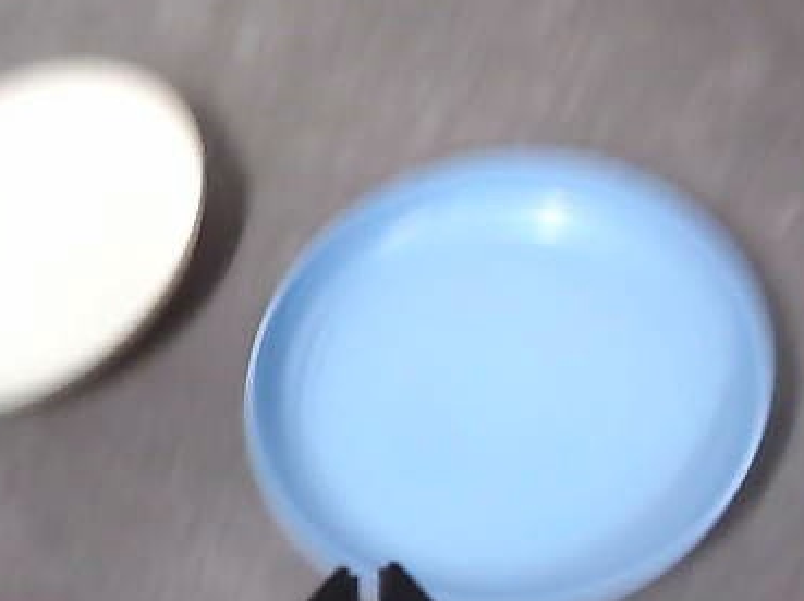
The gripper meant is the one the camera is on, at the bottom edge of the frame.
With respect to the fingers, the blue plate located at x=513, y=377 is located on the right.
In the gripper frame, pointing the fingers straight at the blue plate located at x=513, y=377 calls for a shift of 6cm to the right and 8cm down.
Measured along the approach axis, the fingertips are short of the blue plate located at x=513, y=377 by 27cm.
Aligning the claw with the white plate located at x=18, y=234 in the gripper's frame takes 18cm to the left and 5cm down.
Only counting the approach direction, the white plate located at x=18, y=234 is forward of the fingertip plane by 39cm.
